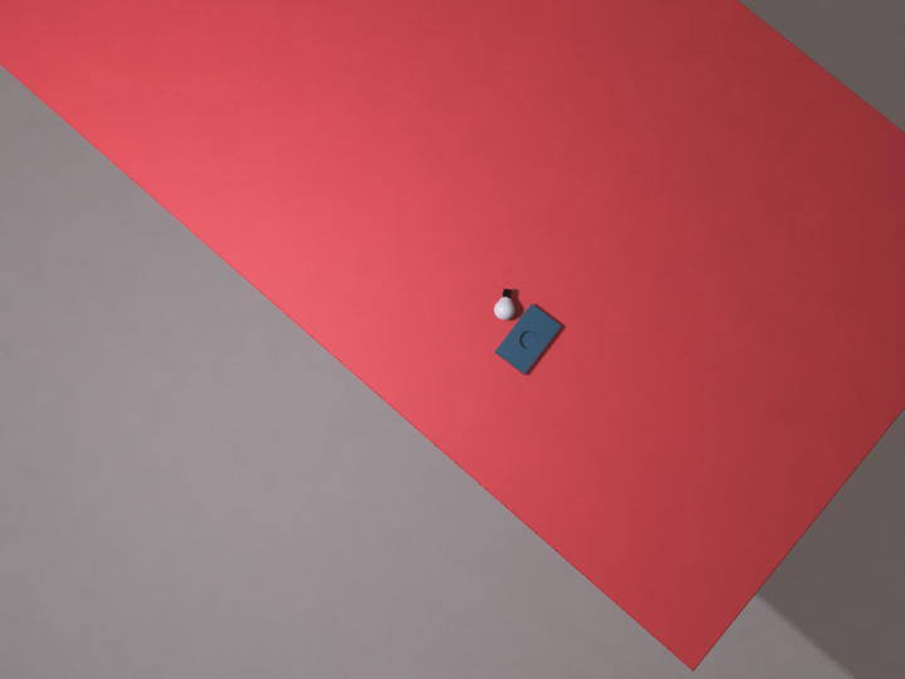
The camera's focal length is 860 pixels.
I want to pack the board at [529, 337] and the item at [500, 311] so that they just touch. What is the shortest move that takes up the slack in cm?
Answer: 1.0 cm
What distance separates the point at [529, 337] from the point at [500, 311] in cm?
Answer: 5.6 cm
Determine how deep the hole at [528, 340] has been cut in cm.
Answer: 0.6 cm
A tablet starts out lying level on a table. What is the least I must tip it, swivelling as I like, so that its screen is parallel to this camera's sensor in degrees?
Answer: 7°
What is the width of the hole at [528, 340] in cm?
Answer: 2.5 cm
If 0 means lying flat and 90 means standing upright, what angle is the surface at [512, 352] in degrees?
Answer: 1°
